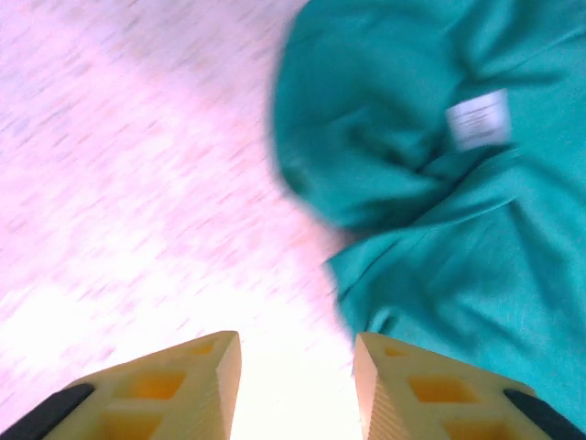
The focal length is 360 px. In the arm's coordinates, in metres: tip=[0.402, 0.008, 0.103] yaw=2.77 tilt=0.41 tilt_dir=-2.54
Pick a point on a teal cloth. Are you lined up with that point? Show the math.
Teal cloth: pixel (469, 269)
Spot straight below the gripper: (255, 263)
Offset right in the picture ≈ 0.121 m
Offset up in the picture ≈ -0.009 m
Picture right, in the arm's axes = (cos(yaw), sin(yaw)) = (cos(2.77), sin(2.77)) = (-0.932, 0.363)
Picture up, in the arm's axes = (-sin(yaw), cos(yaw)) = (-0.363, -0.932)
Move = offset right × picture right + offset up × picture up = 0.121 × (-0.932, 0.363) + (-0.009) × (-0.363, -0.932) = (-0.110, 0.052) m
Goal = tip + move = (0.402, 0.008) + (-0.110, 0.052) = (0.292, 0.060) m
Length of the move = √((-0.110)² + 0.052²) = 0.122 m
Lined up (within 0.02 m)? 0.122 ≥ 0.02, so no
